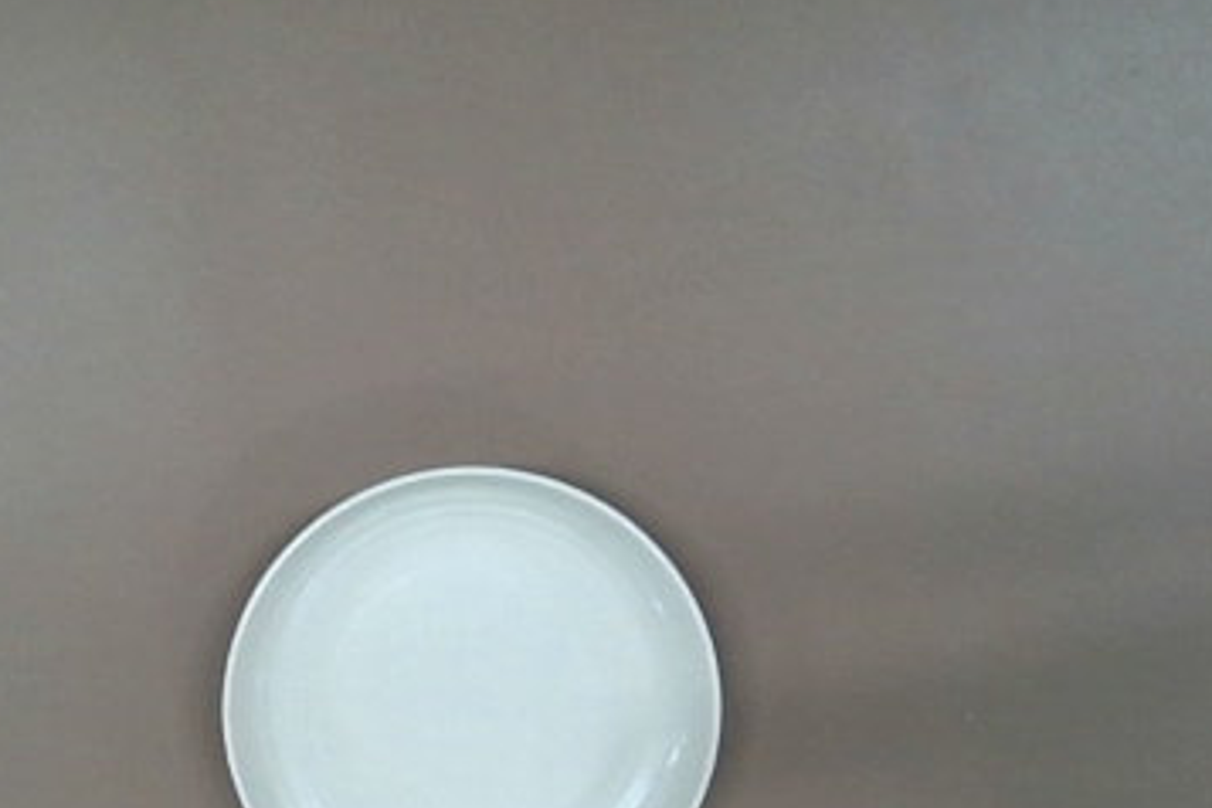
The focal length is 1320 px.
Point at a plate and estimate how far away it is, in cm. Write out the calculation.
Location: (470, 670)
Edge pixels: (225, 709), (718, 709)
Size in pixels = 718 - 225 = 493 px
Real size: about 19.7 cm
Distance = focal length * real size / size in pixels = 1320 * 19.7 / 493 = 52.7 cm
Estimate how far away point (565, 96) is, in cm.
51.1
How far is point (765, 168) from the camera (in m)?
0.515
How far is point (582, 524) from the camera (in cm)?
52.2
